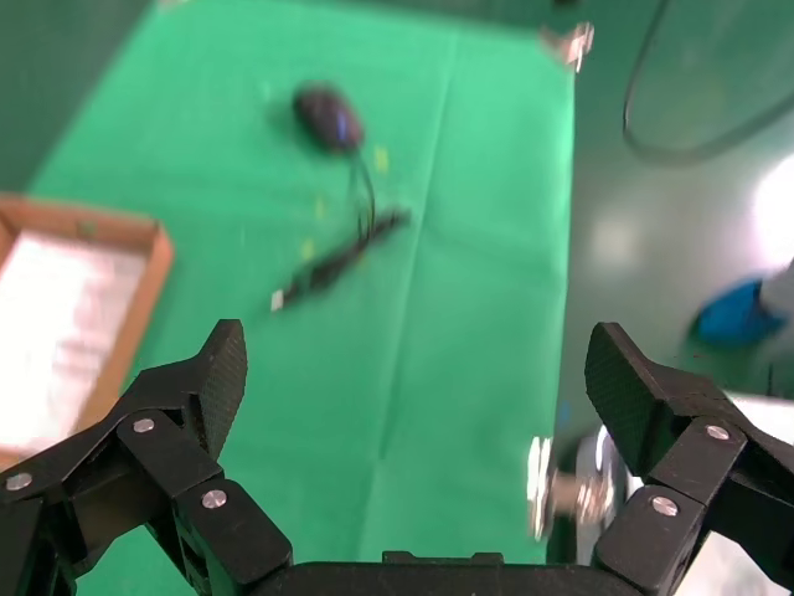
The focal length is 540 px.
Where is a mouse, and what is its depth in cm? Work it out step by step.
Pixel: (329, 118)
Opposite edges: (306, 85), (352, 152)
Size in pixels = sqrt((352 - 306)**2 + (152 - 85)**2) = 81 px
Real size ~ 9.0 cm
Distance from the camera = focal length * real size / size in pixels = 540 * 9.0 / 81 = 60.0 cm
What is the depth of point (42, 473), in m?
0.094
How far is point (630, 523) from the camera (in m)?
0.080
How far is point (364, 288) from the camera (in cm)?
51.1
